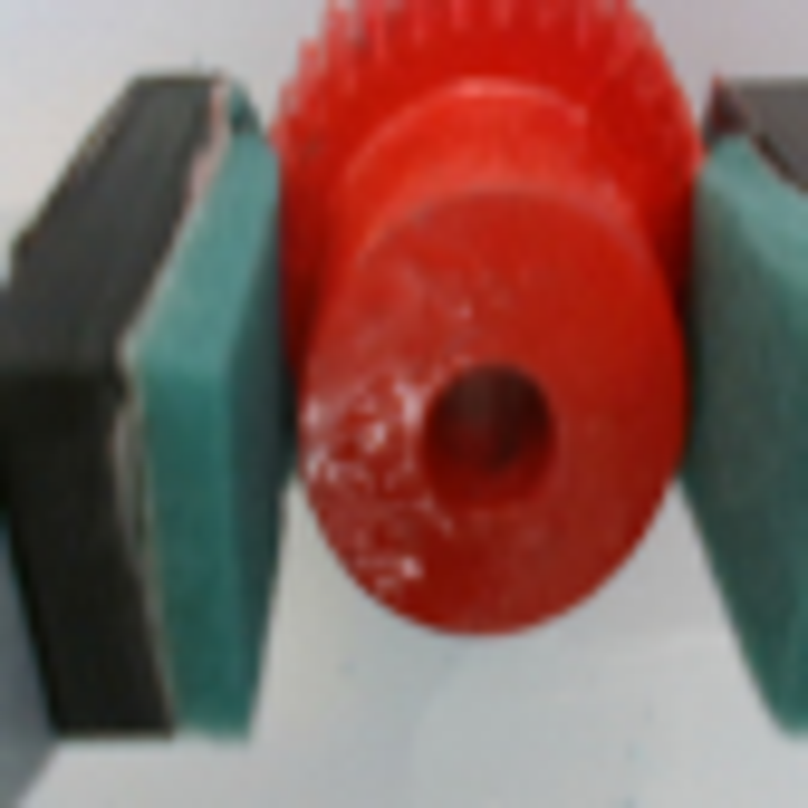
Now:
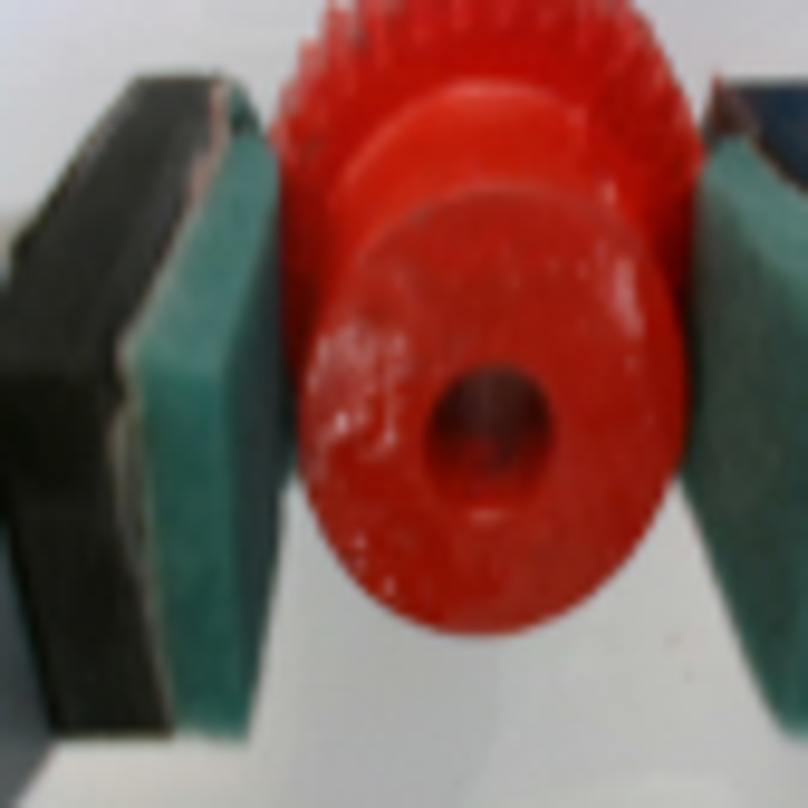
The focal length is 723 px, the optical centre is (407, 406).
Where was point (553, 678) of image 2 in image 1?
[474, 749]
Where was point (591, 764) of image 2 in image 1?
out of view
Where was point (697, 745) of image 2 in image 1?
out of view
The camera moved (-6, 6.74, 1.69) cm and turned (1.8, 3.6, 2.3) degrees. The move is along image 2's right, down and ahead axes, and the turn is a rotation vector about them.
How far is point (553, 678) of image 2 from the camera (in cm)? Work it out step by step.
In image 1: (474, 749)
Lens distortion: too large to triangulate
Depth ~ 39.7 cm
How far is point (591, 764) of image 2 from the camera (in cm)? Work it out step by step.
In image 1: out of view, so can't triangulate
Depth ~ 41.6 cm
